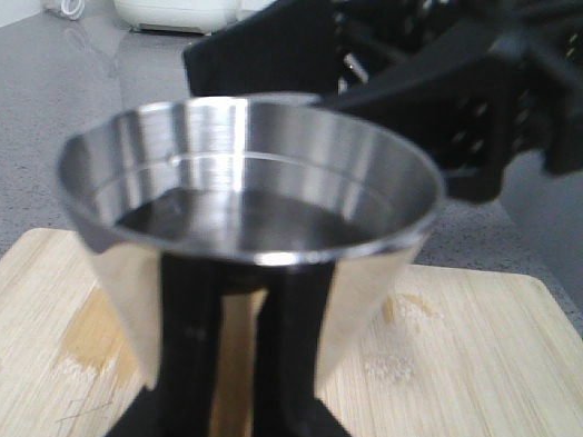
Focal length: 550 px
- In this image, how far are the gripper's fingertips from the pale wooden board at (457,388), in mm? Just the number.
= 135
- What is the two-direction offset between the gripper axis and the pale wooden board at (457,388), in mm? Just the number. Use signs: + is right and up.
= 91, -56
